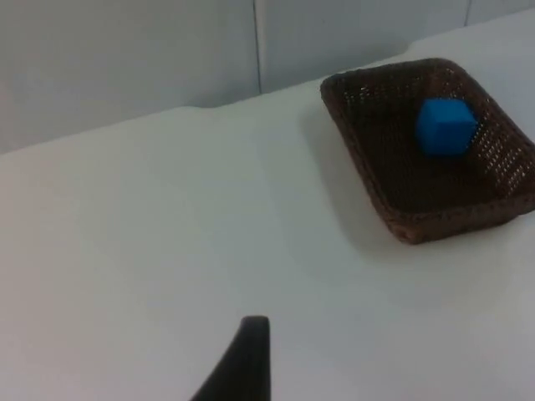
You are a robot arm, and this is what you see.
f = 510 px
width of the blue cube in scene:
7 cm
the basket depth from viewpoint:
56 cm
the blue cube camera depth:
61 cm
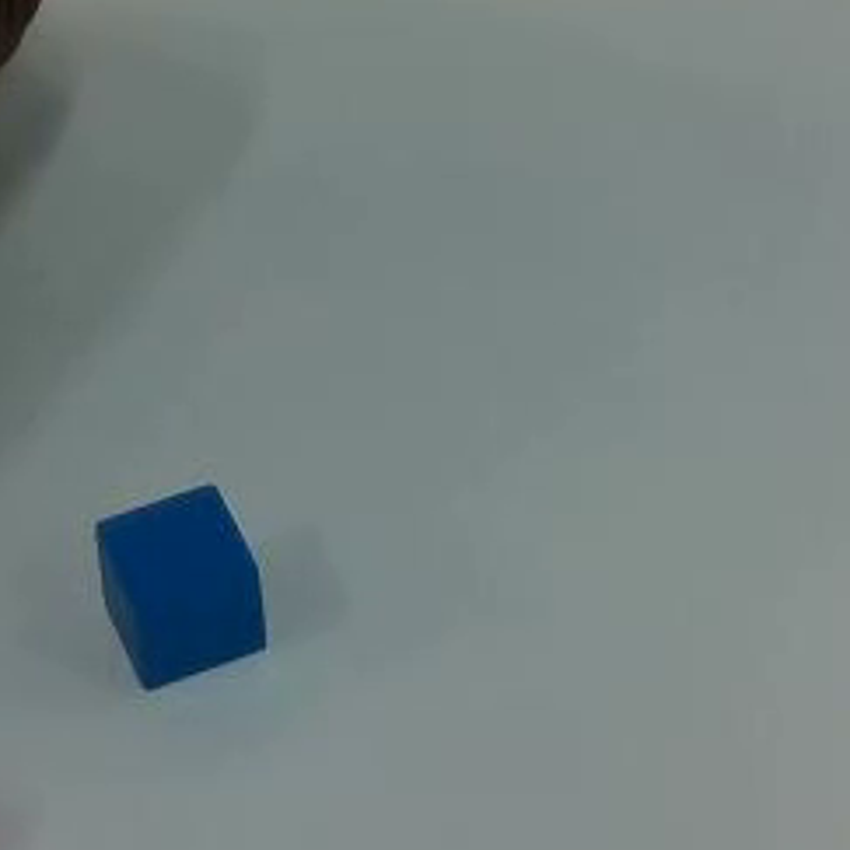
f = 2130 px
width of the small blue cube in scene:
3 cm
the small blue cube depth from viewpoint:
46 cm
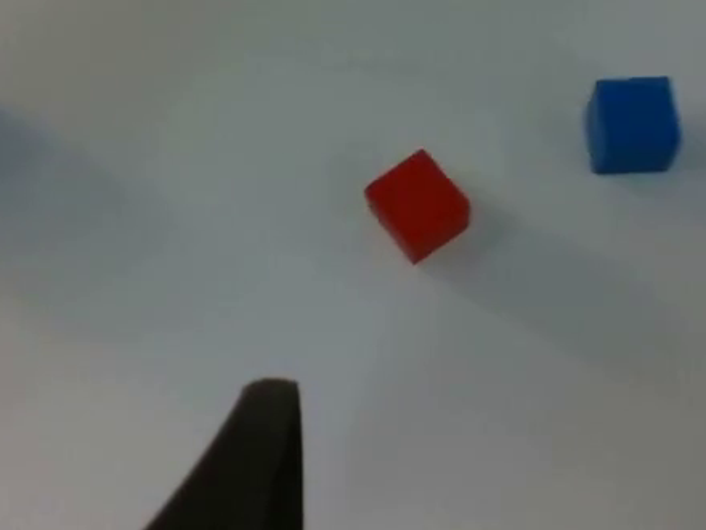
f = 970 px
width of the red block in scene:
3 cm
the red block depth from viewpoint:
37 cm
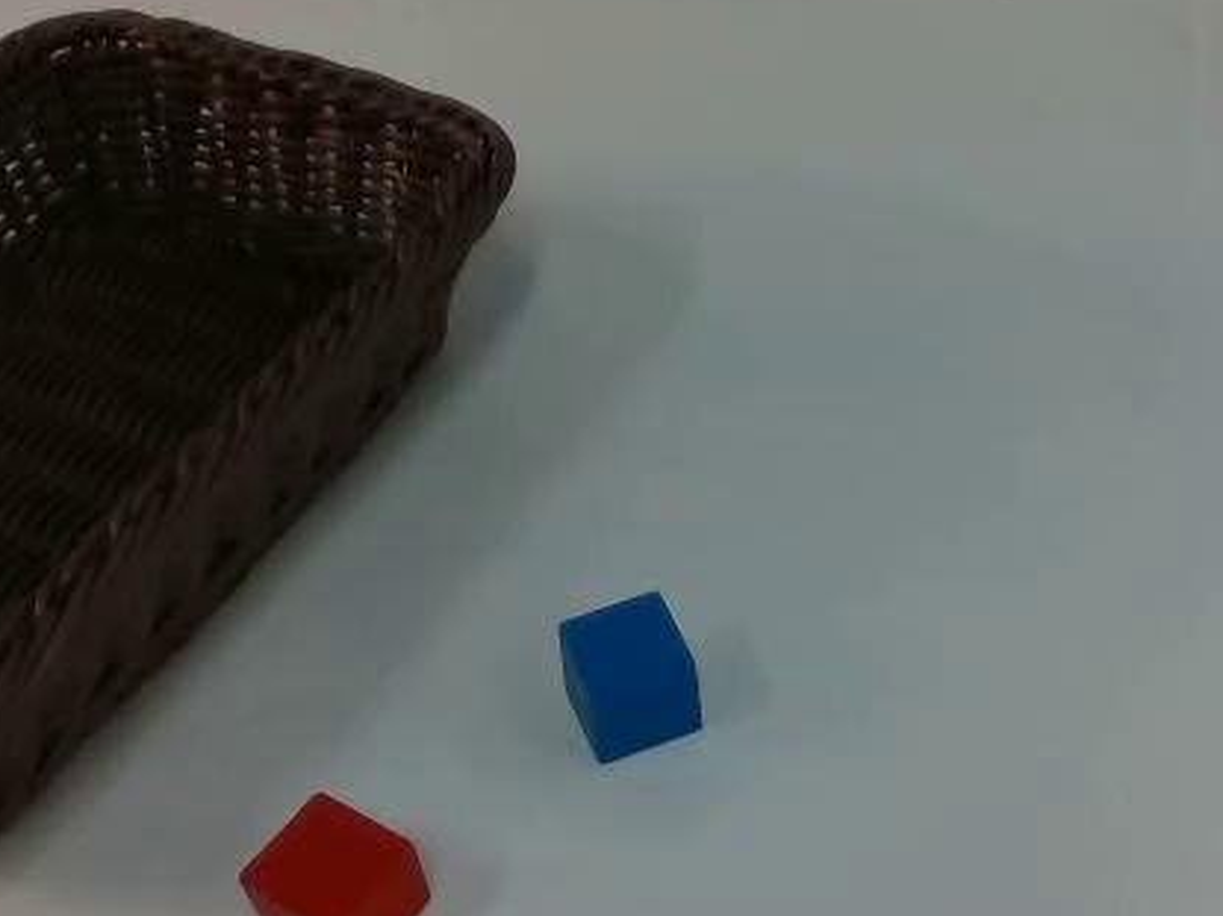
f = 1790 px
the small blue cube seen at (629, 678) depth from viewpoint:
46 cm
